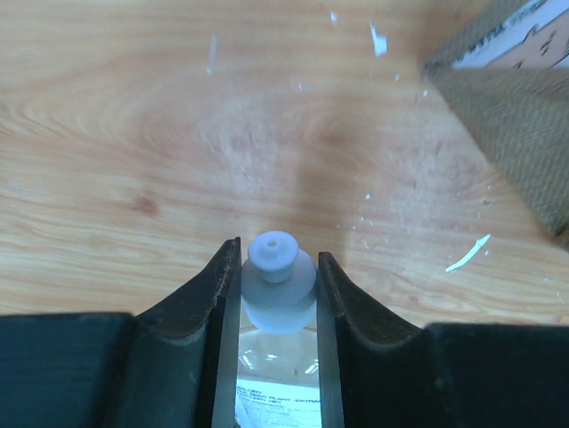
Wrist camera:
The picture puts pixel (312, 79) at a depth of 213 millimetres.
By my estimate, pixel (277, 287) is 102 millimetres from the camera.
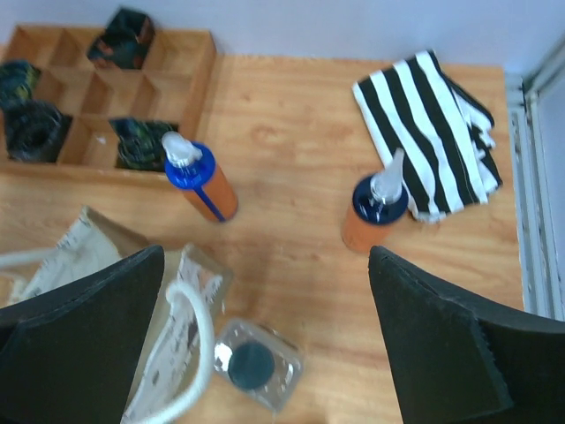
The picture puts pixel (167, 33) at a depth of 557 millimetres.
By my estimate, pixel (355, 42) is 533 millimetres from the camera.
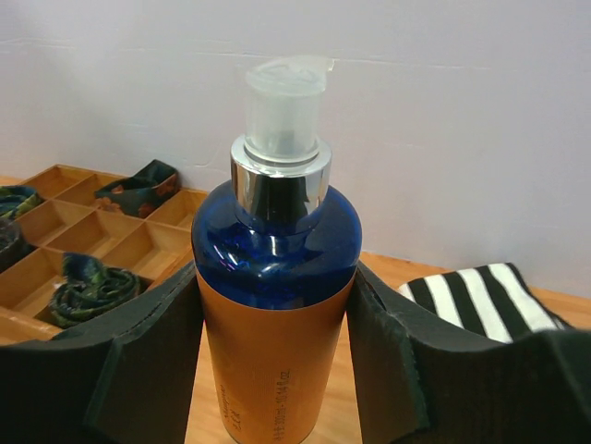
The picture puts pixel (299, 288) at a depth of 102 millimetres.
By my estimate, pixel (67, 20) is 442 millimetres from the camera.
